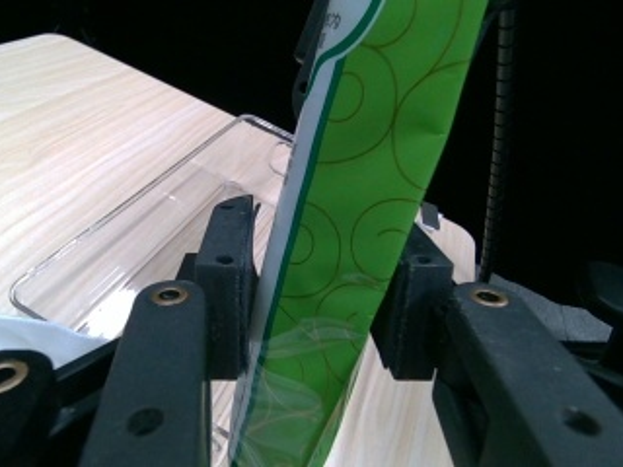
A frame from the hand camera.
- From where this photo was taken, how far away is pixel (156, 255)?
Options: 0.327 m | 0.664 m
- 0.327 m
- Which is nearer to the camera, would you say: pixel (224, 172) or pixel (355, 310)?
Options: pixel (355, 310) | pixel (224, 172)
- pixel (355, 310)
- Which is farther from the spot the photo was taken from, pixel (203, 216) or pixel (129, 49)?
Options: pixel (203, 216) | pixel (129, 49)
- pixel (129, 49)
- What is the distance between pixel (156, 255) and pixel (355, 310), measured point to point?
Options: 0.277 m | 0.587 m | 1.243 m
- 0.277 m
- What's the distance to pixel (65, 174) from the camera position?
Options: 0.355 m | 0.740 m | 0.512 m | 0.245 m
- 0.355 m
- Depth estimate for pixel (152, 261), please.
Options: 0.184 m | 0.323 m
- 0.323 m
